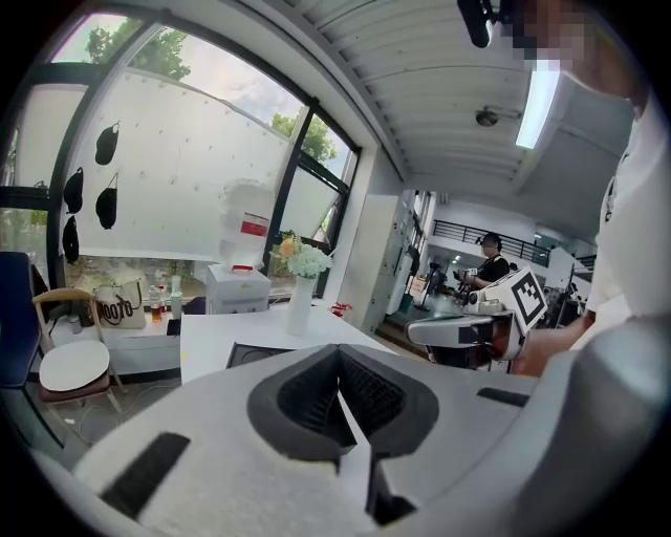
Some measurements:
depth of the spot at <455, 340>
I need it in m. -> Around 0.15 m
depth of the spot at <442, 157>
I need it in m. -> Around 1.93 m
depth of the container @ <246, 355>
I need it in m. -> Around 0.33 m
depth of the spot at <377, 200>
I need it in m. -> Around 1.78 m
